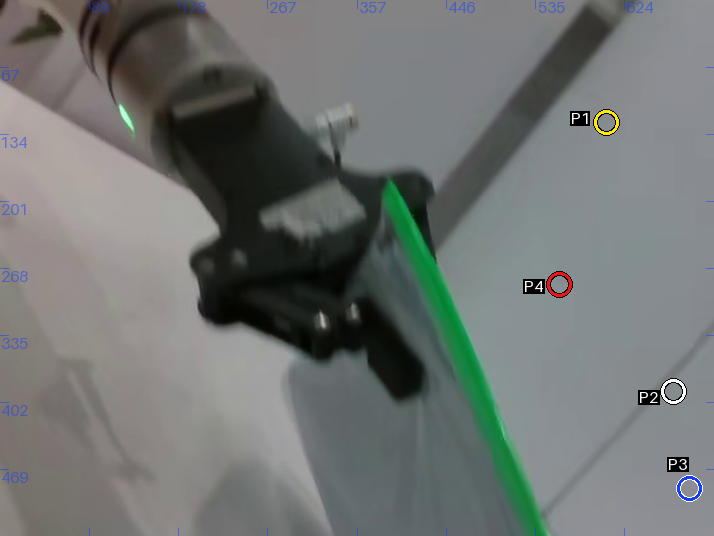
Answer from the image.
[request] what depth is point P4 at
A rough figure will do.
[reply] 783 mm
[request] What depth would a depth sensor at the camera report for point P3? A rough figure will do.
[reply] 597 mm
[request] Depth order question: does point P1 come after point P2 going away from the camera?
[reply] Yep
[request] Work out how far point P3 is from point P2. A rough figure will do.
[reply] 79 mm
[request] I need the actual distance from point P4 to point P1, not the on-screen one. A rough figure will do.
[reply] 186 mm
